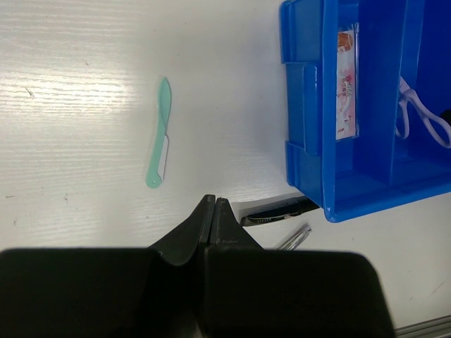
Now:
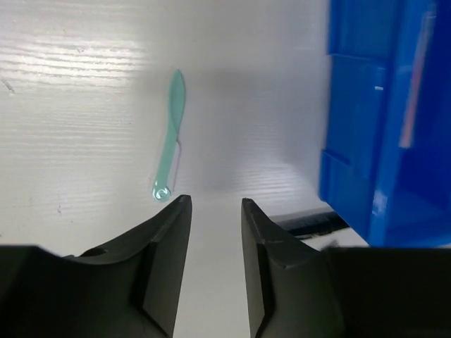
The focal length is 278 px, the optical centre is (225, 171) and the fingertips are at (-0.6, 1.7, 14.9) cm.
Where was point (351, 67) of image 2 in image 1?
[297, 70]
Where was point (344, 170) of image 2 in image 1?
[304, 156]
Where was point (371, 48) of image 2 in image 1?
[308, 55]
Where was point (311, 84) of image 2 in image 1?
[272, 88]
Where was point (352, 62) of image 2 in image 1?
[298, 66]
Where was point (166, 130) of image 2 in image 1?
[157, 126]
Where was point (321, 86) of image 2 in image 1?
[281, 89]
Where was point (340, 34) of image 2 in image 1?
[289, 47]
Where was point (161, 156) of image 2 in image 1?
[153, 148]
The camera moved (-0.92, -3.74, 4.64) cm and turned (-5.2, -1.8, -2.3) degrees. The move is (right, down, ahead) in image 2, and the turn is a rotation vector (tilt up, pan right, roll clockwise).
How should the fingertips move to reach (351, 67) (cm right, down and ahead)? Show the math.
Same point in image 1: (297, 70)
Lens distortion: small
Without the rotation = (297, 70) rotated by (5.2, 1.8, 2.3) degrees = (314, 43)
Disparity in x = 314 - 351 = -37 px
Pixels from centre = 314 - 225 = 89 px
Depth = (focal length * move right - pixels from centre * move ahead) / disparity = (278 * (-0.92) - 89 * 4.64) / (-37) = (-255.76 - 412.96) / (-37) = -668.72 / (-37) = 18.1 cm
Right of the camera: about 8.3 cm
Down from the camera: about -6.9 cm
From the fingertips = (right, down, depth) - fingertips = (8.3, -6.9, 18.1) - (-0.6, 1.7, 14.9) = (8.9, -8.6, 3.2) cm
Between the fingers? no
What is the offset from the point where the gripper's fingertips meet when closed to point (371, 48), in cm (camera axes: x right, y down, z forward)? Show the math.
Same point in image 1: (308, 55)
Lens distortion: small
Without the rotation = (308, 55) rotated by (5.2, 1.8, 2.3) degrees = (327, 27)
Disparity in x = 327 - 371 = -44 px
Pixels from centre = 327 - 225 = 102 px
Depth = (focal length * move right - pixels from centre * move ahead) / disparity = (278 * (-0.92) - 102 * 4.64) / (-44) = (-255.76 - 473.28) / (-44) = -729.04 / (-44) = 16.6 cm
Right of the camera = (x - centre x) * depth / focal length = (371 - 225) * 16.6 / 278 = 8.7 cm
Down from the camera = (y - centre y) * depth / focal length = (48 - 171) * 16.6 / 278 = -7.3 cm
From the fingertips = (right, down, depth) - fingertips = (8.7, -7.3, 16.6) - (-0.6, 1.7, 14.9) = (9.3, -9.0, 1.7) cm
Between the fingers? no
